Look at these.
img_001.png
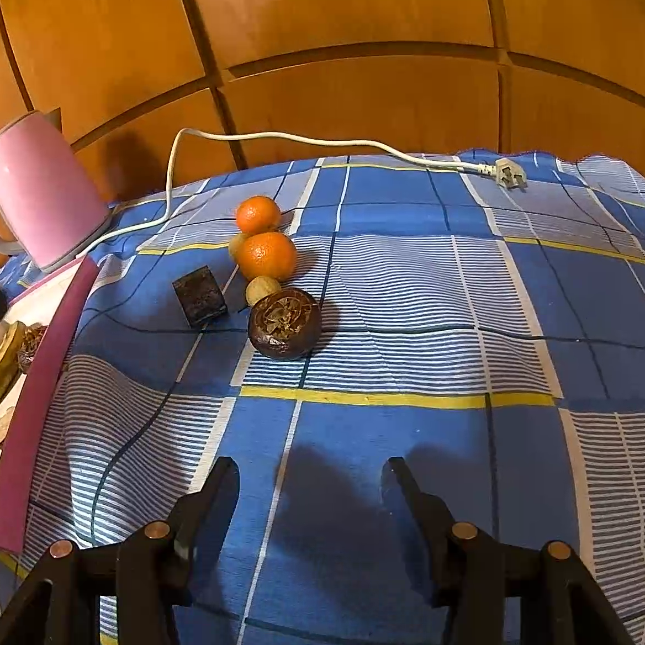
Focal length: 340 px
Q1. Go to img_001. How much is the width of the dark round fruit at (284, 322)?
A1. 4 cm

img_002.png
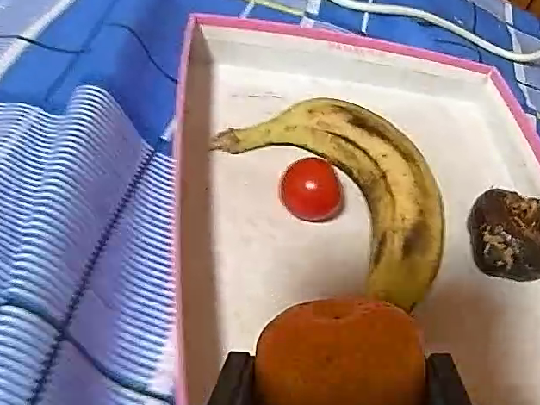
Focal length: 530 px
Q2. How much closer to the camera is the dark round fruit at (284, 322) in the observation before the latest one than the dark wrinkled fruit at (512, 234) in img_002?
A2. 5 cm

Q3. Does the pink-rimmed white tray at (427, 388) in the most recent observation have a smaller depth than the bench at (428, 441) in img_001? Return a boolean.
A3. True

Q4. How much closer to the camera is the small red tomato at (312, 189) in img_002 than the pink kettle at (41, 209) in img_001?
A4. 10 cm

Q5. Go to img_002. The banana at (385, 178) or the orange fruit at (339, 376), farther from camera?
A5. The banana

